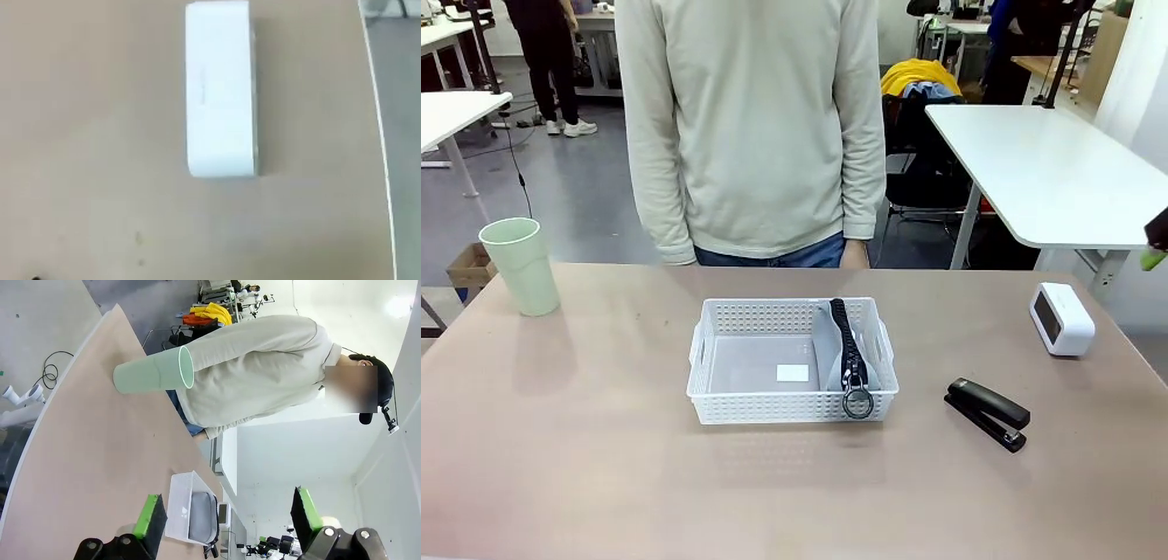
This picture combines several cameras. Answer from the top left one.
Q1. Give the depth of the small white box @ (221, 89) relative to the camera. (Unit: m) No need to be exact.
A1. 0.30 metres

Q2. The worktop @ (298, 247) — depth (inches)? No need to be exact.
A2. 15 inches

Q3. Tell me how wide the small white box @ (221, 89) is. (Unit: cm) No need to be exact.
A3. 5 centimetres

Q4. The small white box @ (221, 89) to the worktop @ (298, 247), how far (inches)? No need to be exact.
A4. 6 inches

